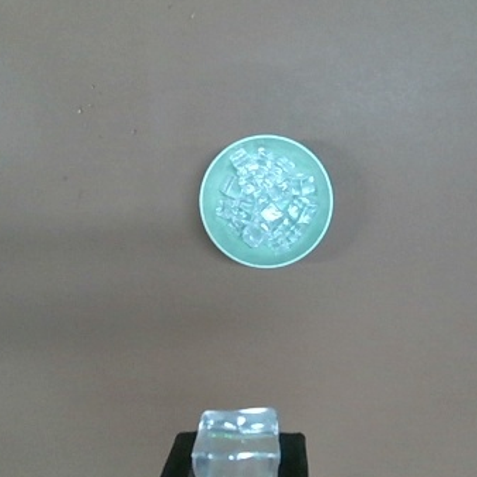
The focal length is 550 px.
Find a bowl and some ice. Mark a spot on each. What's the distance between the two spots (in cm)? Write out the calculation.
Bowl: at (258, 257), depth ~ 57.6 cm
Ice: at (236, 455), depth ~ 13.8 cm
Difference across the image ~ 5.5 cm
Depth difference = 57.6 - 13.8 = 43.8 cm
Total distance = sqrt(difference across the image**2 + depth difference**2) = sqrt(5.5**2 + 43.8**2) = 44.1 cm
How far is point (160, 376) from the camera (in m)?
0.65
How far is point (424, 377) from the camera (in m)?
0.64
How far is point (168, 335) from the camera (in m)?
0.63
